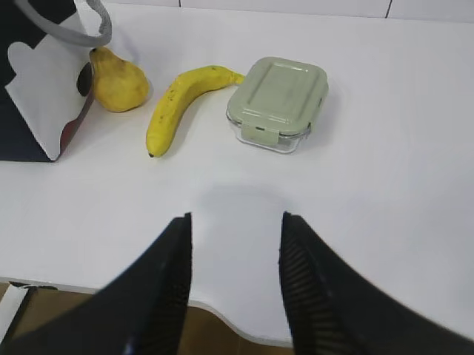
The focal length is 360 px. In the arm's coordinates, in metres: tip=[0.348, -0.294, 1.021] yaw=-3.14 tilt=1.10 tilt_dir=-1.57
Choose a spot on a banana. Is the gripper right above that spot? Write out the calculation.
Banana: pixel (191, 84)
Going straight down, the gripper lands: below the picture
Error right in the picture ≈ -0.051 m
Error up in the picture ≈ 0.344 m
Picture right, in the arm's axes = (cos(yaw), sin(yaw)) = (cos(-3.14), sin(-3.14)) = (-1.000, -0.002)
Picture up, in the arm's axes = (-sin(yaw), cos(yaw)) = (0.002, -1.000)
Move = error right × picture right + error up × picture up = -0.051 × (-1.000, -0.002) + 0.344 × (0.002, -1.000) = (0.052, -0.344) m
New position = tip + move = (0.348, -0.294) + (0.052, -0.344) = (0.400, -0.638) m
Distance to move = √(0.052² + (-0.344)²) = 0.348 m
Lined up (within 0.02 m)? 0.348 ≥ 0.02, so no
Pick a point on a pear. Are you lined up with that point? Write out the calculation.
Pear: pixel (121, 86)
Going straight down, the gripper lands: below the picture
Error right in the picture ≈ -0.139 m
Error up in the picture ≈ 0.323 m
Picture right, in the arm's axes = (cos(yaw), sin(yaw)) = (cos(-3.14), sin(-3.14)) = (-1.000, -0.002)
Picture up, in the arm's axes = (-sin(yaw), cos(yaw)) = (0.002, -1.000)
Move = error right × picture right + error up × picture up = -0.139 × (-1.000, -0.002) + 0.323 × (0.002, -1.000) = (0.140, -0.323) m
New position = tip + move = (0.348, -0.294) + (0.140, -0.323) = (0.488, -0.617) m
Distance to move = √(0.140² + (-0.323)²) = 0.352 m
Lined up (within 0.02 m)? 0.352 ≥ 0.02, so no
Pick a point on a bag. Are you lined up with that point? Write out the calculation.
Bag: pixel (45, 66)
Going straight down, the gripper lands: below the picture
Error right in the picture ≈ -0.202 m
Error up in the picture ≈ 0.285 m
Picture right, in the arm's axes = (cos(yaw), sin(yaw)) = (cos(-3.14), sin(-3.14)) = (-1.000, -0.002)
Picture up, in the arm's axes = (-sin(yaw), cos(yaw)) = (0.002, -1.000)
Move = error right × picture right + error up × picture up = -0.202 × (-1.000, -0.002) + 0.285 × (0.002, -1.000) = (0.203, -0.285) m
New position = tip + move = (0.348, -0.294) + (0.203, -0.285) = (0.551, -0.579) m
Distance to move = √(0.203² + (-0.285)²) = 0.350 m
Lined up (within 0.02 m)? 0.350 ≥ 0.02, so no
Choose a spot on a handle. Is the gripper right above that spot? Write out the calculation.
Handle: pixel (72, 37)
Going straight down, the gripper lands: below the picture
Error right in the picture ≈ -0.173 m
Error up in the picture ≈ 0.310 m
Picture right, in the arm's axes = (cos(yaw), sin(yaw)) = (cos(-3.14), sin(-3.14)) = (-1.000, -0.002)
Picture up, in the arm's axes = (-sin(yaw), cos(yaw)) = (0.002, -1.000)
Move = error right × picture right + error up × picture up = -0.173 × (-1.000, -0.002) + 0.310 × (0.002, -1.000) = (0.174, -0.310) m
New position = tip + move = (0.348, -0.294) + (0.174, -0.310) = (0.522, -0.604) m
Distance to move = √(0.174² + (-0.310)²) = 0.355 m
Lined up (within 0.02 m)? 0.355 ≥ 0.02, so no
